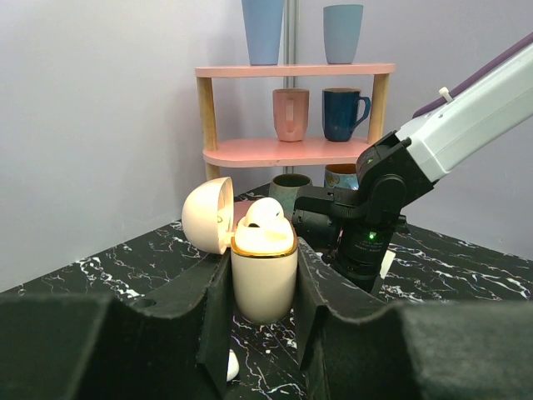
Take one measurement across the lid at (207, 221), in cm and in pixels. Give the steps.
True size ~ 2.4 cm
Opposite edges: (207, 182), (207, 252)
Size in pixels = 252 - 182 = 70 px
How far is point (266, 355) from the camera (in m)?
0.45
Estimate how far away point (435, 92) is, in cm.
71.7
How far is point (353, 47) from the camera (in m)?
0.66
